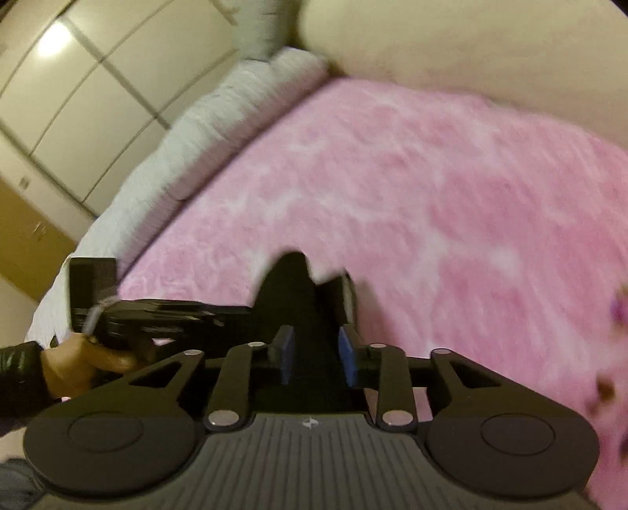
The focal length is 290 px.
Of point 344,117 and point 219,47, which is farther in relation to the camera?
point 219,47

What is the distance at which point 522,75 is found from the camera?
8.77 inches

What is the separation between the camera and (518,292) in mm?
191

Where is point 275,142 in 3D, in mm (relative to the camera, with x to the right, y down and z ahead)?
(-75, -282, 628)

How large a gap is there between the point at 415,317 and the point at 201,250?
43.0 centimetres

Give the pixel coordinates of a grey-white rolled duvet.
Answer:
[188, 145]

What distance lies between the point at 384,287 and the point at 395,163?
183 mm

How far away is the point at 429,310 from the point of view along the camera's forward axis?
0.235 metres

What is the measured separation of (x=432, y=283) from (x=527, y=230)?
10.6cm

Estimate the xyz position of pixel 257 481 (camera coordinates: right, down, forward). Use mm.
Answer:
(-9, 37, 39)

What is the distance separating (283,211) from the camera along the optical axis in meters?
0.452

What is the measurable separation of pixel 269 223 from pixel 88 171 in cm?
198.1

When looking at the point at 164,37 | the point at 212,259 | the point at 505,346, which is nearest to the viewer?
the point at 505,346

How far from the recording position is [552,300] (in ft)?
0.547

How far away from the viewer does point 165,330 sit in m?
0.227

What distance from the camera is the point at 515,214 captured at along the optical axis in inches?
8.78

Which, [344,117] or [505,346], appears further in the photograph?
[344,117]

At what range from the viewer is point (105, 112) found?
141.1cm
